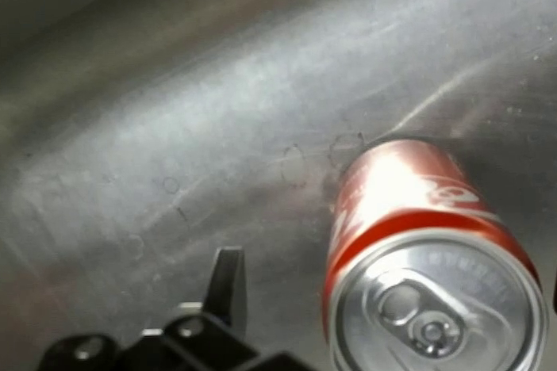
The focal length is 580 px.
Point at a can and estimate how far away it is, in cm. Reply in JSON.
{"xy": [432, 297], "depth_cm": 14.6}
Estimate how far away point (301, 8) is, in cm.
22.3
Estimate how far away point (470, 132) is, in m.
0.229
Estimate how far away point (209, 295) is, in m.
0.130
